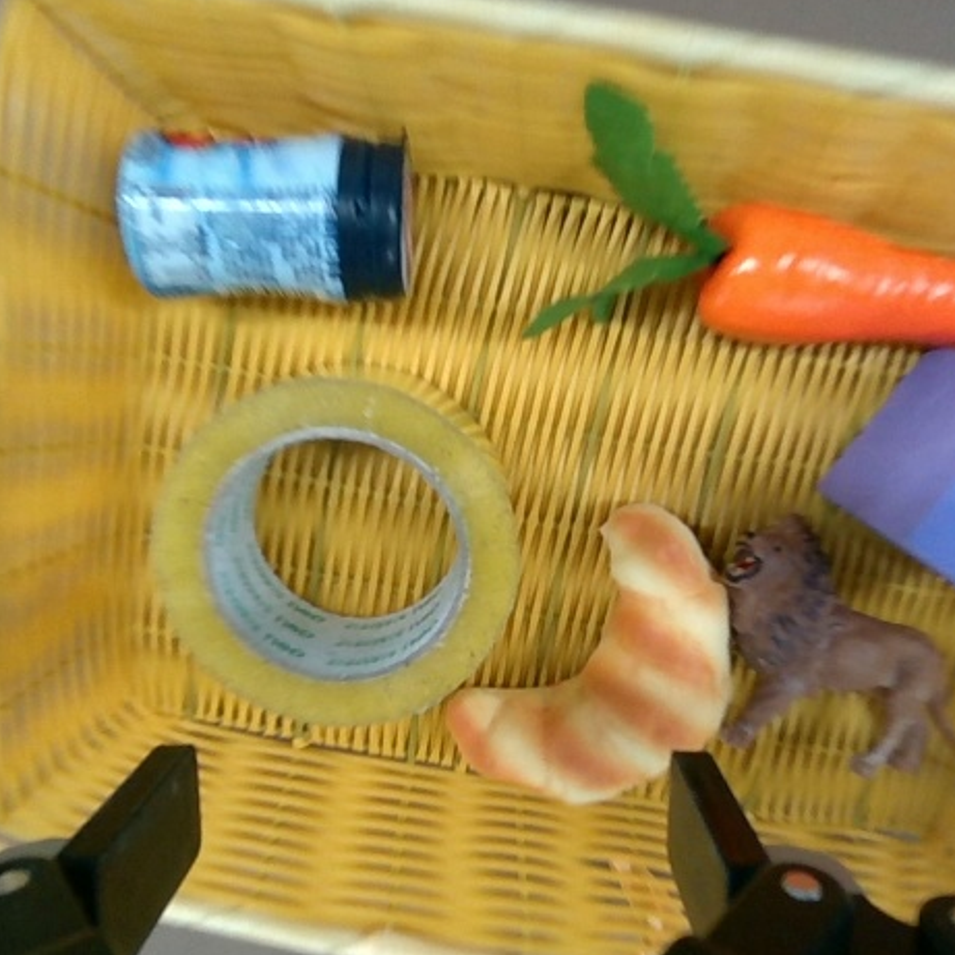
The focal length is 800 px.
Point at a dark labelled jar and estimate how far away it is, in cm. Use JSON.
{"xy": [259, 214], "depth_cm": 22.2}
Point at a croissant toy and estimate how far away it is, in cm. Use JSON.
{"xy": [626, 672], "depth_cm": 27.3}
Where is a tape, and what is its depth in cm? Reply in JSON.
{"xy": [338, 550], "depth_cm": 29.9}
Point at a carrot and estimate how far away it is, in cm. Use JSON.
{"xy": [883, 288], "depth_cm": 24.0}
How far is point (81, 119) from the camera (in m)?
0.23
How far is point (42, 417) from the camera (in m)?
0.25
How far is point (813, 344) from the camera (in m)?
0.25
